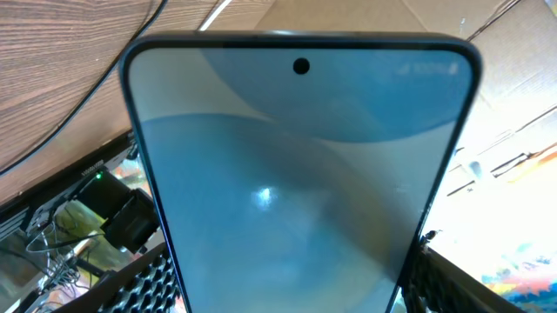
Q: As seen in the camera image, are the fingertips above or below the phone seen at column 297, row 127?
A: below
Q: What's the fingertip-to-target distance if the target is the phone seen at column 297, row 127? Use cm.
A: 5.1
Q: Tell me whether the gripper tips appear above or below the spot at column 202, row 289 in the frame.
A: above
